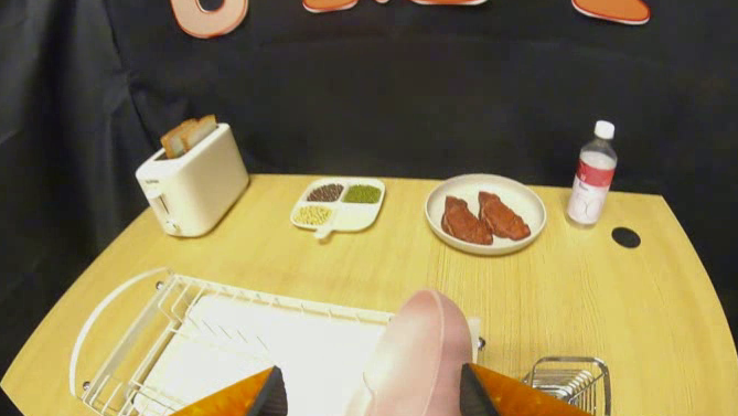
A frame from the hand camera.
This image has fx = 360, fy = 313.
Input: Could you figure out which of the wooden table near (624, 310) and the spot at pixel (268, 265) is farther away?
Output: The spot at pixel (268, 265) sits farther back.
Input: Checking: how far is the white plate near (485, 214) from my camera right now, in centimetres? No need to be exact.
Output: Around 55 cm.
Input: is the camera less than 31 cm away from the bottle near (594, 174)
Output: Nope
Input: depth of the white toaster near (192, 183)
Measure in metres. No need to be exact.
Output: Maybe 0.55 m.
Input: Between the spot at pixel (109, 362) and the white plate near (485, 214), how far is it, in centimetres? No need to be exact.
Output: About 57 cm, straight-line.
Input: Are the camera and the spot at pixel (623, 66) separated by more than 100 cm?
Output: Nope
